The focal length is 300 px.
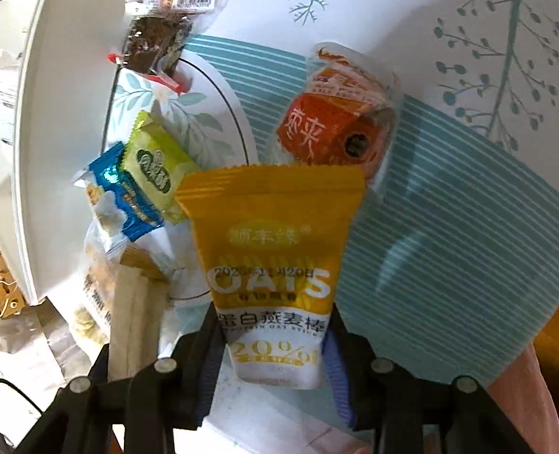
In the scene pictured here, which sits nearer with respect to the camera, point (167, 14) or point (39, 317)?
point (167, 14)

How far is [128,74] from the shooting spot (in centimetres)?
17.4

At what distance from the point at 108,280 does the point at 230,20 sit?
18.7 centimetres

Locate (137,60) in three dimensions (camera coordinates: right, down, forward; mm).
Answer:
(-84, -101, 141)

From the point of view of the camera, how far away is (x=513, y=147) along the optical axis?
9.9 cm

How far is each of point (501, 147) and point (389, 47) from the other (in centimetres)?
6.9

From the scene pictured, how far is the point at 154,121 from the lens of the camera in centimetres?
16.8

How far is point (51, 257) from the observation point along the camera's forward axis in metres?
0.187

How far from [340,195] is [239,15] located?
0.132 metres

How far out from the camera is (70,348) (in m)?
1.175

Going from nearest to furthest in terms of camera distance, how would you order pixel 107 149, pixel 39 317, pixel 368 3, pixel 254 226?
1. pixel 254 226
2. pixel 368 3
3. pixel 107 149
4. pixel 39 317

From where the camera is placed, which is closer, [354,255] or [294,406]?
[354,255]

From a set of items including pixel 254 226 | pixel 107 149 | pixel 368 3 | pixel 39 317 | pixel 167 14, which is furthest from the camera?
pixel 39 317

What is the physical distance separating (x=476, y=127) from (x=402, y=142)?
0.038 meters

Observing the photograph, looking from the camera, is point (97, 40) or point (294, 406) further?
point (294, 406)

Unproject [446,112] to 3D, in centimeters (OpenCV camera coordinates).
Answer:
(7.5, -5.2, 11.0)

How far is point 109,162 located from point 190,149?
0.210 feet

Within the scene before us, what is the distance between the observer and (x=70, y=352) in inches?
46.28

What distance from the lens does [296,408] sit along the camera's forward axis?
8.19 inches

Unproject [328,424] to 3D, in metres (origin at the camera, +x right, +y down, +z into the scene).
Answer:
(0.041, 0.161, 0.200)

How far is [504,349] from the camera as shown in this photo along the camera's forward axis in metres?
0.124

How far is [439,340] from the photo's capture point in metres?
0.142

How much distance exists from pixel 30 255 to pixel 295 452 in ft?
0.983
